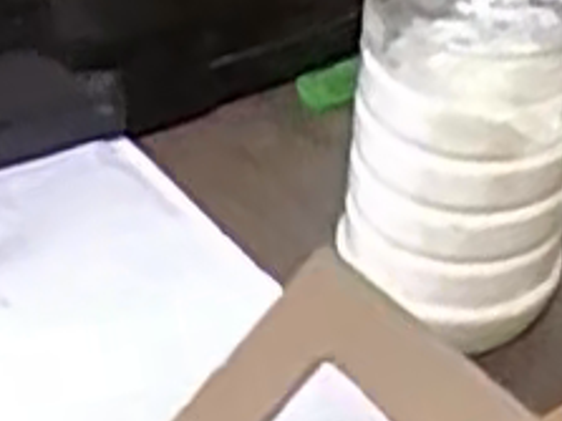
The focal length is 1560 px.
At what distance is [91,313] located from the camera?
571 mm

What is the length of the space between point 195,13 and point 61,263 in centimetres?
12.2

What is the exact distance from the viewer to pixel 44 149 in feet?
2.018

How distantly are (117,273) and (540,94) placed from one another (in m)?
0.184

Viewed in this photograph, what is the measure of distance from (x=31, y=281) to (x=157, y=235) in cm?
5.3

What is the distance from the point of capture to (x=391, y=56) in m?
0.496

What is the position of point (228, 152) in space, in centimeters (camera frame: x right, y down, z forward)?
(-2.2, -2.4, 64.7)

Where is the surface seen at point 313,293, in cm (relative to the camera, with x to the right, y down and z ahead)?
(0.7, 1.8, 34.4)

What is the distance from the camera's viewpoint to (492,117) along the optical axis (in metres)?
0.481

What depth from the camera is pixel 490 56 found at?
0.471 m

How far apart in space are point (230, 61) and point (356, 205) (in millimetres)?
132

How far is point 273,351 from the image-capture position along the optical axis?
13.57 inches

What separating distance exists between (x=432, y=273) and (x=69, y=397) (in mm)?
147

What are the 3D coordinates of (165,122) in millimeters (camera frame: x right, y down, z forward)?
(-47, -36, 635)

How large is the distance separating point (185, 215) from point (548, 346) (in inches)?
6.16

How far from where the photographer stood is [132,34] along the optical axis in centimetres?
63.4

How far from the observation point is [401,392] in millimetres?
348

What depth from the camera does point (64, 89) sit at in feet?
2.016
